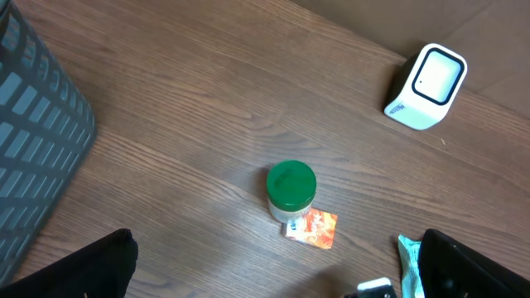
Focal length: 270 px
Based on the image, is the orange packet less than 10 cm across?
yes
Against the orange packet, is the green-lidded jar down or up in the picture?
up
